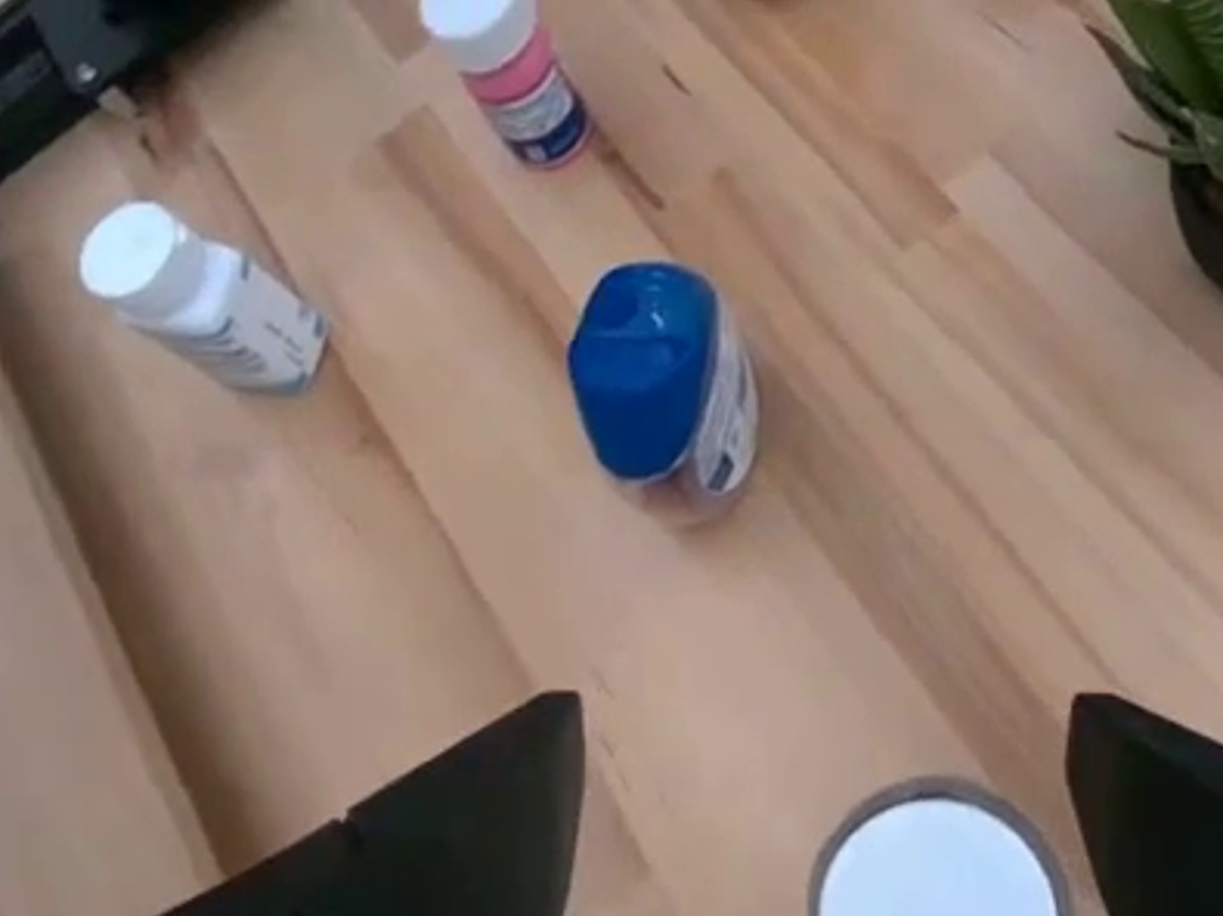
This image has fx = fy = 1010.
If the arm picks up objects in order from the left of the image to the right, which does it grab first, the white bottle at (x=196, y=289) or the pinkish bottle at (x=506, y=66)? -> The white bottle
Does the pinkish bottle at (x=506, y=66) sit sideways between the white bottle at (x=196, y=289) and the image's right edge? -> Yes
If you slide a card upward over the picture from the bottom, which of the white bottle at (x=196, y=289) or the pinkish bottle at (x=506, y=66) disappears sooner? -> The white bottle
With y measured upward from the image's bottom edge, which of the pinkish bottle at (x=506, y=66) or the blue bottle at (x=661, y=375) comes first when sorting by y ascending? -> The blue bottle
